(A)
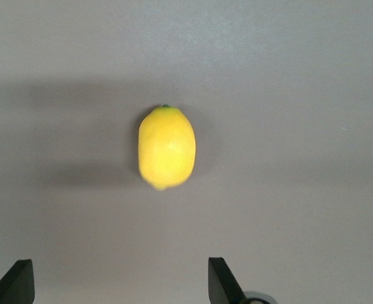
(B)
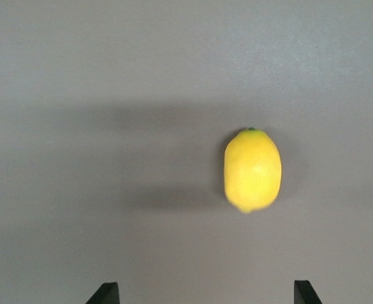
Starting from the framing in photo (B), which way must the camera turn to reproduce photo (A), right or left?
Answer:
right
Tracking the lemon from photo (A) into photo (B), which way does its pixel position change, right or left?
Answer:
right
